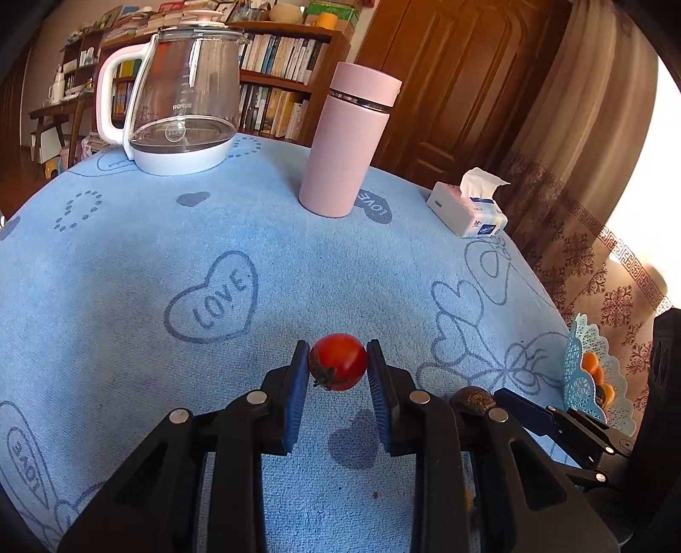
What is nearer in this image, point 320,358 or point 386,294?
point 320,358

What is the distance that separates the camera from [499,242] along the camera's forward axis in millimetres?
402

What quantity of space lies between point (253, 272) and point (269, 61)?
1107 mm

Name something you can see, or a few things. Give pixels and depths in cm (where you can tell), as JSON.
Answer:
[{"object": "glass kettle", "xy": [178, 103]}, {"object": "red cherry tomato", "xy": [339, 361], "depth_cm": 11.1}, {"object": "pink thermos", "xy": [349, 135], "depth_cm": 21.3}]

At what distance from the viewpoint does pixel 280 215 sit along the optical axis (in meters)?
0.245

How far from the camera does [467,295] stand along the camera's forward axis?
253mm

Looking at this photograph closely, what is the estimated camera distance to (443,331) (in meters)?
0.206

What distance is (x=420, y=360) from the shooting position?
0.588ft

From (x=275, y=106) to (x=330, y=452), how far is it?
1164 millimetres

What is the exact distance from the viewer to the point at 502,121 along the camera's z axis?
873mm

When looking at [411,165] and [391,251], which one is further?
[411,165]

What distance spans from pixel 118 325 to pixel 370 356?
149mm

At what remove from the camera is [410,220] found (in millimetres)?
328

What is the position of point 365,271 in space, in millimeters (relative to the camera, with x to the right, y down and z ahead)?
(24, -8, 227)

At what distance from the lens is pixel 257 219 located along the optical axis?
227 mm

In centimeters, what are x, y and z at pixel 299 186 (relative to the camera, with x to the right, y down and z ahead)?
(-4.6, -11.4, 29.9)

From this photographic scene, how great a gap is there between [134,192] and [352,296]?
0.239 m

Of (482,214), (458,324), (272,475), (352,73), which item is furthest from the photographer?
(482,214)
